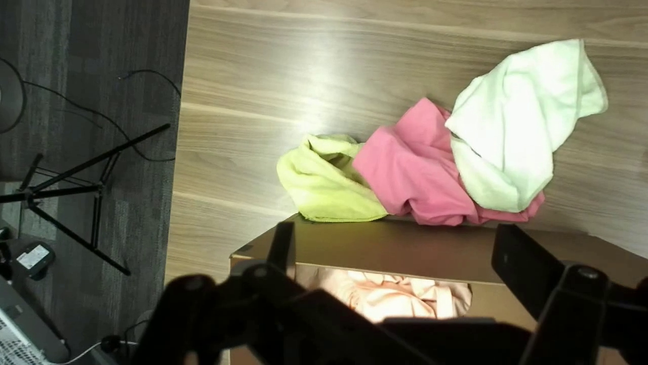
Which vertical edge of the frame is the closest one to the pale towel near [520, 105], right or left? right
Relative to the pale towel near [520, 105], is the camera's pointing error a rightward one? no
